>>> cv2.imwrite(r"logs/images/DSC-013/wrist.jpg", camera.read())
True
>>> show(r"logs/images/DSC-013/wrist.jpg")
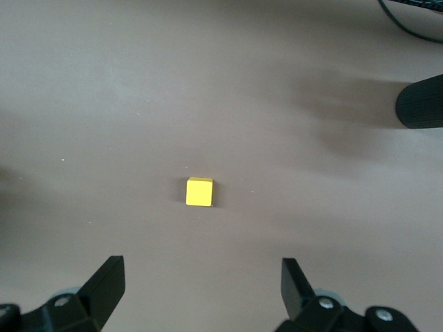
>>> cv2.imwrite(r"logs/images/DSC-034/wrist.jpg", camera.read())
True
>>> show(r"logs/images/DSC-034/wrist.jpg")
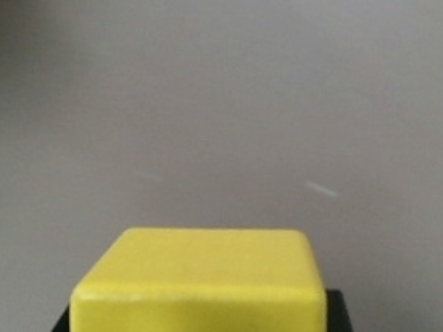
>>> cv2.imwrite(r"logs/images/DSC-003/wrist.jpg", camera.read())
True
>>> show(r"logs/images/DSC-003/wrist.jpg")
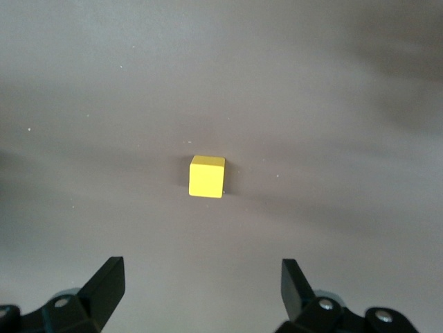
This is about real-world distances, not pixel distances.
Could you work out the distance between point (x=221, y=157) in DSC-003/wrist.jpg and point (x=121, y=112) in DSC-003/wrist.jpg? 6.8 inches.
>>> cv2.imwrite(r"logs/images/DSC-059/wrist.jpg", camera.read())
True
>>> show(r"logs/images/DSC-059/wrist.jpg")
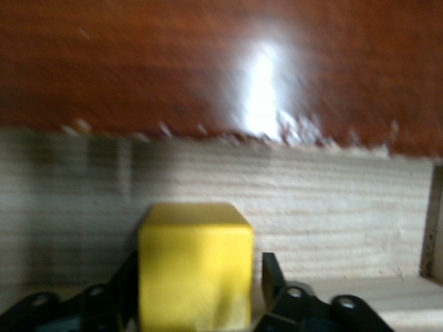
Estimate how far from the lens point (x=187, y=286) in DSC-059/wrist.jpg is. 4.7 inches.
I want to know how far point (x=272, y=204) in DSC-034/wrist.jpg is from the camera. 14.7 inches.
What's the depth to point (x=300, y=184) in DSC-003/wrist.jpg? 17.3 inches.
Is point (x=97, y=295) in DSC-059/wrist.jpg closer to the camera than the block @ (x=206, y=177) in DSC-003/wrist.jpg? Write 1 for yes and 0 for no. 1
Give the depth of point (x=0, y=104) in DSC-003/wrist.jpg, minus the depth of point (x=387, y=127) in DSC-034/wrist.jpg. 3.0 inches.
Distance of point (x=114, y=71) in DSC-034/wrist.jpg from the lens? 14.9 inches.
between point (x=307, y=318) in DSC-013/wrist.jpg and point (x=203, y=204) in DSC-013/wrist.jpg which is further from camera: Point (x=203, y=204) in DSC-013/wrist.jpg.
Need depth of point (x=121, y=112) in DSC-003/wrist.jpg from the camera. 16.6 inches.
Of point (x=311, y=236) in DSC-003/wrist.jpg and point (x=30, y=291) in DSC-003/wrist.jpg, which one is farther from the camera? Point (x=30, y=291) in DSC-003/wrist.jpg.
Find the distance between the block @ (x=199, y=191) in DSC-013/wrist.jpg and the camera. 20.8 inches.
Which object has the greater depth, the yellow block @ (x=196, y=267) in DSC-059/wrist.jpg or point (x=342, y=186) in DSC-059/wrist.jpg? Point (x=342, y=186) in DSC-059/wrist.jpg.
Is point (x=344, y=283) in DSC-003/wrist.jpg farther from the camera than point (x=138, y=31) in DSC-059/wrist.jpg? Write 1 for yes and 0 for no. 1
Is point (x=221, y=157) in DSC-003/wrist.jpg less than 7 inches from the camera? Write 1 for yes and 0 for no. 0
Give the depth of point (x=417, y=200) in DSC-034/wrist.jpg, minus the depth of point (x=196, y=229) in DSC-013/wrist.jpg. -9.2 inches.
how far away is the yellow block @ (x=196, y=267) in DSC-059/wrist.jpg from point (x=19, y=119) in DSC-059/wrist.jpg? 3.4 inches.
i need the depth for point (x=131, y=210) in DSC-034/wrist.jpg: 15.4 inches.
